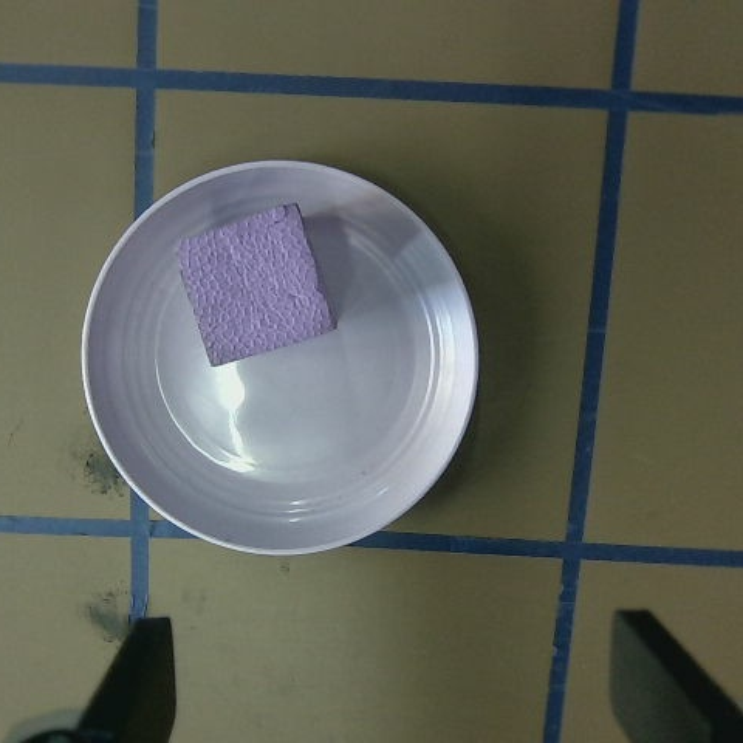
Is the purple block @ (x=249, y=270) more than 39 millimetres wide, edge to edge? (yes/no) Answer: yes
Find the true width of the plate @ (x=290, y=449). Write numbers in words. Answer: one hundred ninety-seven millimetres
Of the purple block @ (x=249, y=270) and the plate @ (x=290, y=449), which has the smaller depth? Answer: the purple block
